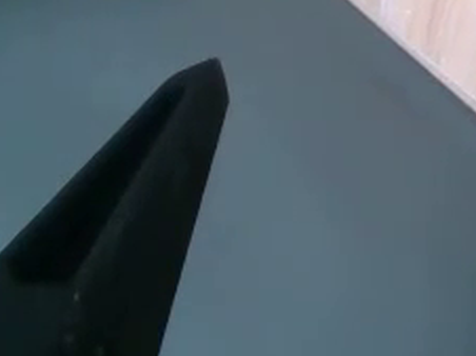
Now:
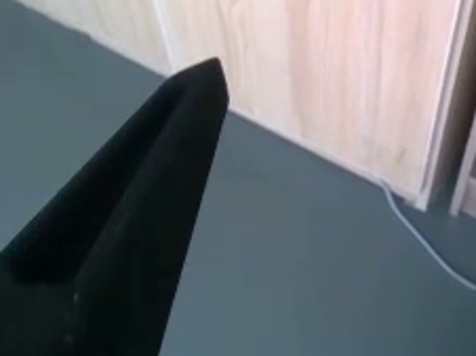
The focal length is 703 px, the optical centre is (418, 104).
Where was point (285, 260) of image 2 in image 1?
[432, 199]
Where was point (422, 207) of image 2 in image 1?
out of view
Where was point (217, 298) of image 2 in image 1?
[368, 212]
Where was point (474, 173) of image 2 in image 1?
out of view
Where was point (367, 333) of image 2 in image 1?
out of view
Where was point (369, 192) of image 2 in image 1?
out of view
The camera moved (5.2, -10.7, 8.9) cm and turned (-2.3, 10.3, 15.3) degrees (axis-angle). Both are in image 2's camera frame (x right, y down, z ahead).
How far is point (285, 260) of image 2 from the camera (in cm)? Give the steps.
In image 1: (432, 199)
Lens distortion: small
Without the rotation = (432, 199) rotated by (2.3, -10.3, -15.3) degrees = (328, 181)
Disparity in y = 181 - 260 = -79 px
Pixels from centre = 181 - 104 = 77 px
Depth = (focal length * move down - pixels from centre * move ahead) / disparity = (703 * (-10.7) - 77 * 8.9) / (-79) = (-7522.1 - 685.3) / (-79) = -8207.4 / (-79) = 103.9 cm
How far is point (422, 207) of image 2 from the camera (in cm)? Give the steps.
In image 1: out of view, so can't triangulate
Depth ≈ 108.9 cm
